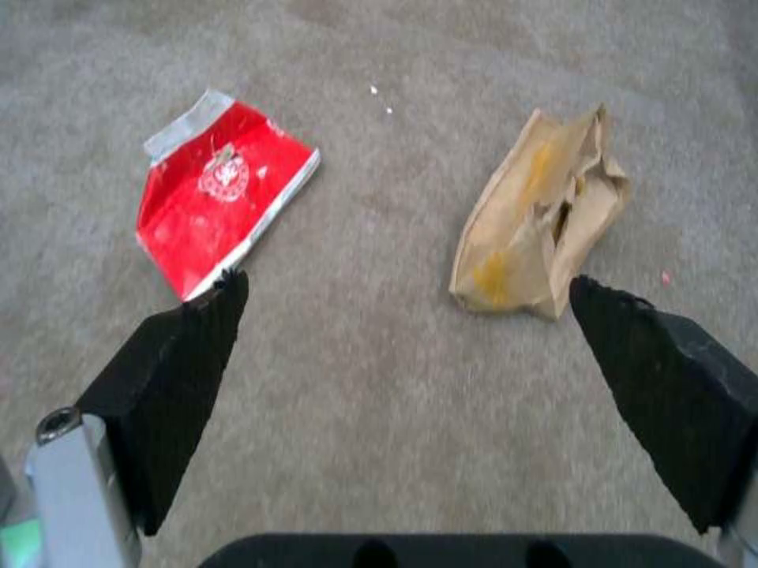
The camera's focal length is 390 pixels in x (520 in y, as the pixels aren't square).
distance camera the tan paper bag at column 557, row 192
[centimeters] Approximately 30 cm
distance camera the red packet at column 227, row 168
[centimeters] Approximately 33 cm
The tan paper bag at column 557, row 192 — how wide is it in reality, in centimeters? Approximately 10 cm
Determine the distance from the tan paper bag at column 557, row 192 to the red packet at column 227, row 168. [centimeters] Approximately 27 cm
